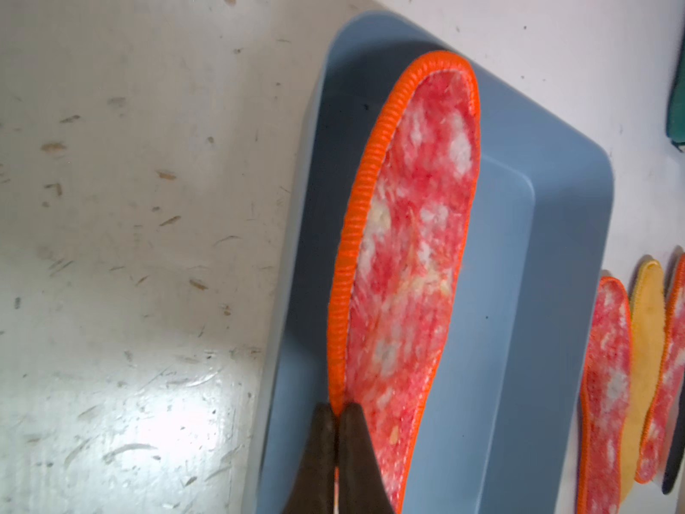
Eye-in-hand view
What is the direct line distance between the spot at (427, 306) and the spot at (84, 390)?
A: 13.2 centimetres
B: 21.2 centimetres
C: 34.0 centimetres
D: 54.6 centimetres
A

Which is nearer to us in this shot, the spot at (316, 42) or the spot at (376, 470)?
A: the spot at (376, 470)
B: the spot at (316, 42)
A

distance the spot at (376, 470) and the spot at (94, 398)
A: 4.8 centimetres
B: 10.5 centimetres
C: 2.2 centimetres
B

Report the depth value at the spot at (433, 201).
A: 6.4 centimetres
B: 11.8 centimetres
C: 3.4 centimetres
B

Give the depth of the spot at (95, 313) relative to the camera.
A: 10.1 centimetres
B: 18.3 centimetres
A

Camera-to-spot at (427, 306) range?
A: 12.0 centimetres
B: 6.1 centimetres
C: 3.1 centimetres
A

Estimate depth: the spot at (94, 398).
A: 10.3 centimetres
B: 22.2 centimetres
A

